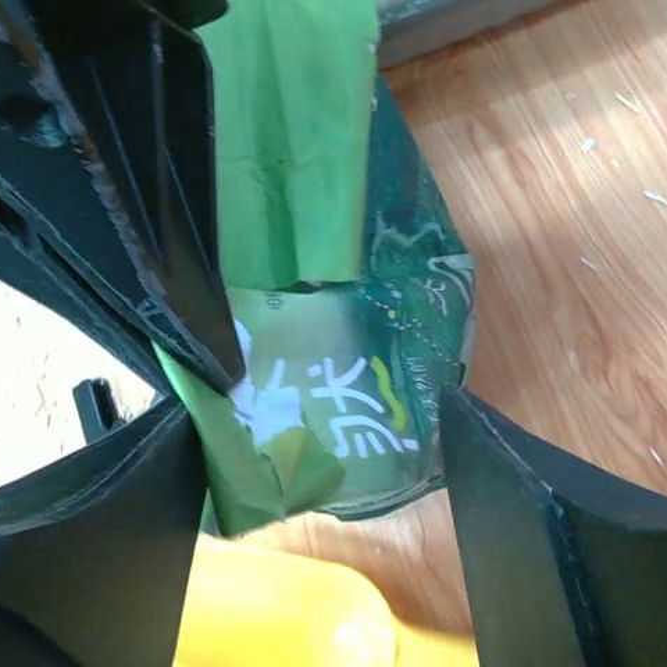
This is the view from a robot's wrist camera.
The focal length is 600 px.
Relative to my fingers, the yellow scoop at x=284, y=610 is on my left.
